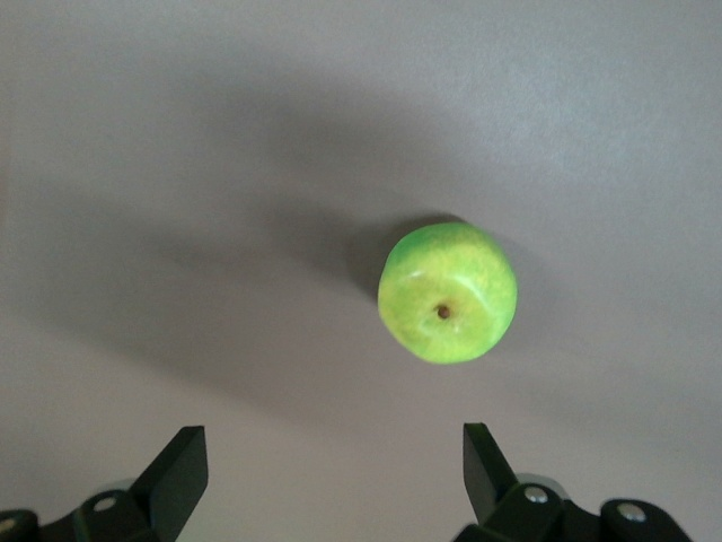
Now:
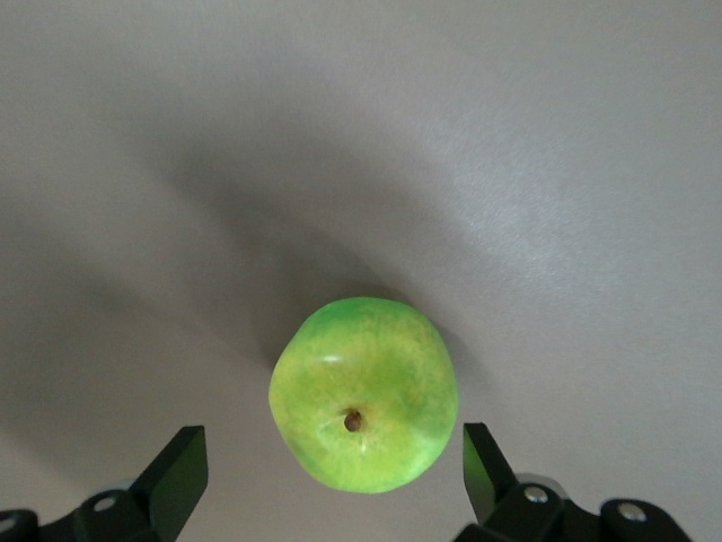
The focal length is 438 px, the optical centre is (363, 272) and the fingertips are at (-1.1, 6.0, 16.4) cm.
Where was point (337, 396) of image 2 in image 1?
[428, 297]
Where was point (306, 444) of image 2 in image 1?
[415, 337]
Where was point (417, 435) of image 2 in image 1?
[491, 308]
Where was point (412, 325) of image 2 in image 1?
[467, 235]
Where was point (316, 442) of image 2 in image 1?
[421, 334]
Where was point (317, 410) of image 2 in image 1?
[417, 311]
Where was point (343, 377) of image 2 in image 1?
[428, 283]
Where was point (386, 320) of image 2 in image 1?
[447, 236]
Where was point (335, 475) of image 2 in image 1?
[441, 353]
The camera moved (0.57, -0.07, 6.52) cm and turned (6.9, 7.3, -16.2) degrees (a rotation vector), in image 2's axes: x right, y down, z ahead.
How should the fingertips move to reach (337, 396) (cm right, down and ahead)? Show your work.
Match in image 1: (428, 297)
Lens distortion: small
With the camera's turn undone = (428, 297) rotated by (-6.9, -7.3, 16.2) degrees = (356, 359)
Shift in y = 359 - 396 = -37 px
Pixels from centre = 359 - 272 = 87 px
Depth = (focal length · move down - pixels from centre · move ahead) / shift = (438 · (-0.07) - 87 · 6.52) / (-37) = (-30.66 - 567.24) / (-37) = -597.9 / (-37) = 16.2 cm
Right of the camera = (x - centre x) · depth / focal length = (337 - 363) · 16.2 / 438 = -1.0 cm
Down from the camera = (y - centre y) · depth / focal length = (396 - 272) · 16.2 / 438 = 4.6 cm
From the fingertips = (right, down, depth) - fingertips = (-1.0, 4.6, 16.2) - (-1.1, 6.0, 16.4) = (0.1, -1.4, -0.2) cm
Between the fingers? maybe
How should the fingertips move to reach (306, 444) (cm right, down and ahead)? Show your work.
Match in image 1: (415, 337)
Lens distortion: small
With the camera's turn undone = (415, 337) rotated by (-6.9, -7.3, 16.2) degrees = (332, 396)
Shift in y = 396 - 444 = -48 px
Pixels from centre = 396 - 272 = 124 px
Depth = (focal length · move down - pixels from centre · move ahead) / shift = (438 · (-0.07) - 124 · 6.52) / (-48) = (-30.66 - 808.48) / (-48) = -839.14 / (-48) = 17.5 cm
Right of the camera = (x - centre x) · depth / focal length = (306 - 363) · 17.5 / 438 = -2.3 cm
Down from the camera = (y - centre y) · depth / focal length = (444 - 272) · 17.5 / 438 = 6.9 cm
From the fingertips = (right, down, depth) - fingertips = (-2.3, 6.9, 17.5) - (-1.1, 6.0, 16.4) = (-1.2, 0.9, 1.1) cm
Between the fingers? maybe
